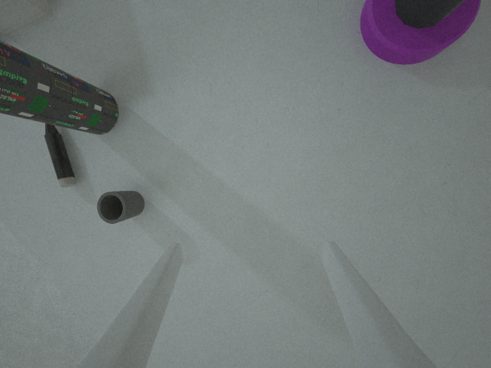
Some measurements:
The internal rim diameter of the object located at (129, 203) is 1in.
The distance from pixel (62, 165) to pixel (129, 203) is 4in.
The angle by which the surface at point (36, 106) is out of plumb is 0 degrees.
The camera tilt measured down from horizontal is 80 degrees.
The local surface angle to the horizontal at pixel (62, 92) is 90 degrees.
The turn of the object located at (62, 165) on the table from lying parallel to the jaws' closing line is 73 degrees.
